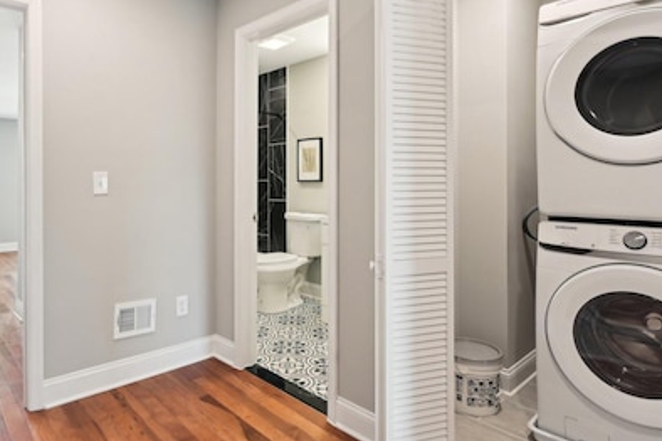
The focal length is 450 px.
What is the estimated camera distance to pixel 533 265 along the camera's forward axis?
3.02 m

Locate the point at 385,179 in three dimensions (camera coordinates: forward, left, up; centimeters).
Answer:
(170, -19, 16)

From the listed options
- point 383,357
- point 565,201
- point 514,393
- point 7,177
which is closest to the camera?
point 383,357

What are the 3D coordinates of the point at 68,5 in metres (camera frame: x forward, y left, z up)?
(2.12, 1.41, 1.15)

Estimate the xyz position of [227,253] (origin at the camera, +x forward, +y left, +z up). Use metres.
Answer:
(2.89, 0.69, -0.21)

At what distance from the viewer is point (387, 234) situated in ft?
5.65

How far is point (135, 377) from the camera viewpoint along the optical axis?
2.58m

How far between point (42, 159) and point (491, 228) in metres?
2.51

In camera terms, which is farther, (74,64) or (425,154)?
(74,64)

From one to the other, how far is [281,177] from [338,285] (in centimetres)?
268

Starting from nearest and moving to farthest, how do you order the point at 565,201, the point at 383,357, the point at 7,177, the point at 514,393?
the point at 383,357 → the point at 565,201 → the point at 514,393 → the point at 7,177

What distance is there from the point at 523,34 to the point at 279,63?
7.91ft

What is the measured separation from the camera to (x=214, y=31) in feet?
9.30

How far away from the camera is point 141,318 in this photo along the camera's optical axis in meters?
2.61

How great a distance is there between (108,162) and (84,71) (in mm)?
516

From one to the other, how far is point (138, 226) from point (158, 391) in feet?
3.07

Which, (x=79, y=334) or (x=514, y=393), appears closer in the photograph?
(x=79, y=334)

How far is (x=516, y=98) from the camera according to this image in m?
2.73

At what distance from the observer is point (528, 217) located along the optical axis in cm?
290

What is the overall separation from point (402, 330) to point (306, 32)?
2.64 m

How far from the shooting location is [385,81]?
1666 mm

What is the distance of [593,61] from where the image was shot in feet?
6.44

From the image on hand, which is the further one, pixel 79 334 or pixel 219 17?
pixel 219 17
